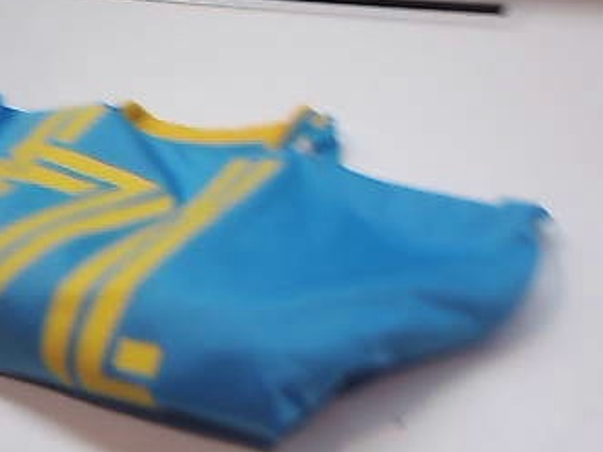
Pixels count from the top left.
What distance separates the surface at (183,401) from the camera?
0.369 meters

What distance separates the surface at (297,314) from the camera?
0.373 meters

What distance separates the surface at (312,33) from the camera?
0.632 meters

What distance separates the surface at (133,261) from the camera?
0.418 meters

What distance separates the surface at (481,61) from the camera?
0.568 meters

What distance separates the surface at (183,201) from the camera?
0.481 meters

Say the depth of the surface at (184,62).
0.638 meters

